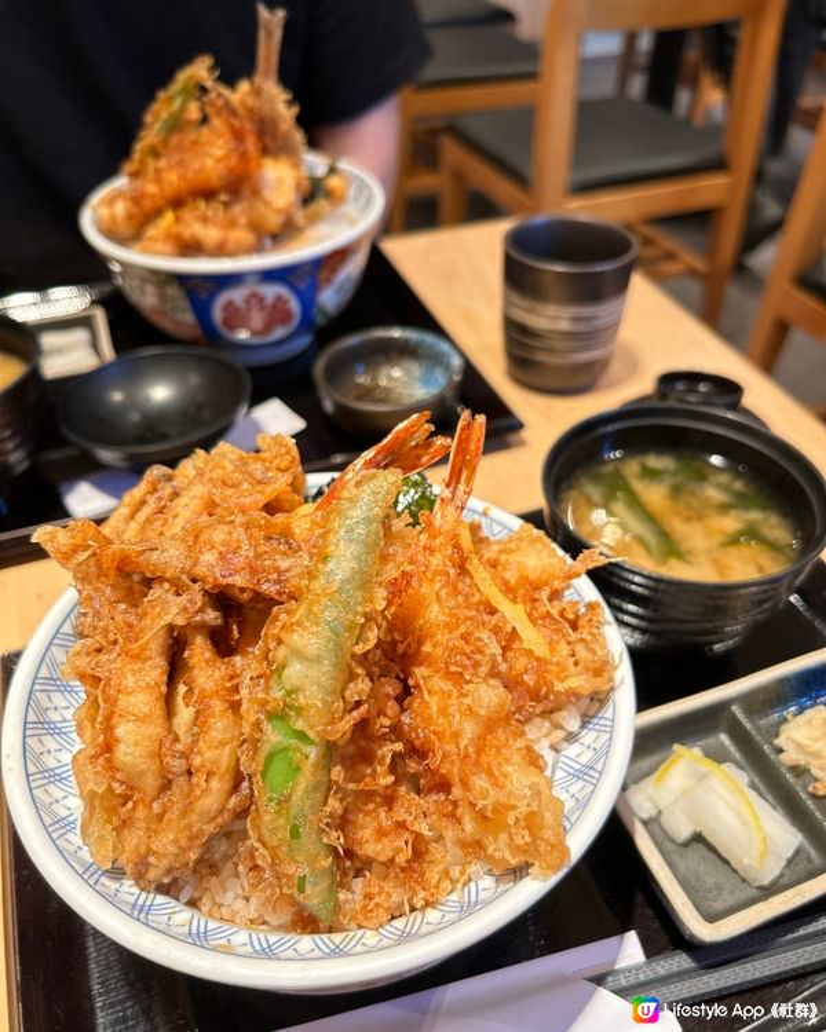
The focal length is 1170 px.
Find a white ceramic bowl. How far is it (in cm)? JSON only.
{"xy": [253, 284], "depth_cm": 61.6}
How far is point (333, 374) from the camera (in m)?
0.607
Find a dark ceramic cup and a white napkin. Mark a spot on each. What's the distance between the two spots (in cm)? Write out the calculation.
Dark ceramic cup: pixel (563, 299), depth ~ 60.3 cm
White napkin: pixel (119, 480), depth ~ 58.0 cm
Offset across the image ~ 24.2 cm
Depth offset = 60.3 - 58.0 = 2.3 cm
Total distance = sqrt(offset across the image**2 + depth offset**2) = sqrt(24.2**2 + 2.3**2) = 24.3 cm
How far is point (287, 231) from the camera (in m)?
0.654
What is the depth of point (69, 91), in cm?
75.4
